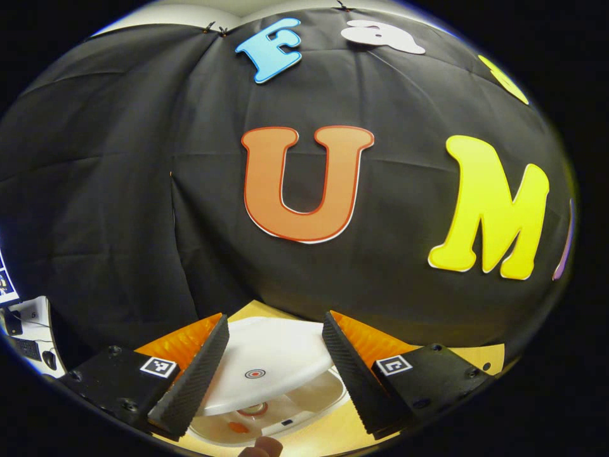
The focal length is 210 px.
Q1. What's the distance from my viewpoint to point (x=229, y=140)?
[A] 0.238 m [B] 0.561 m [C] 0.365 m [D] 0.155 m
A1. C

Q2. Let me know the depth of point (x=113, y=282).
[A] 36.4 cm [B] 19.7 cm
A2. A

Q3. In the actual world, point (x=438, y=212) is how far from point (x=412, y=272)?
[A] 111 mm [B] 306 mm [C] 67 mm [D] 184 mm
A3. A

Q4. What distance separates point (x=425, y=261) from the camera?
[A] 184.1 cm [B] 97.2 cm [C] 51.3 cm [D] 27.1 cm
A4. D

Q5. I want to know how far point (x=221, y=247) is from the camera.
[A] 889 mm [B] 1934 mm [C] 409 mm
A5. C

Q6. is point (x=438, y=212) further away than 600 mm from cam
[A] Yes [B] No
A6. B

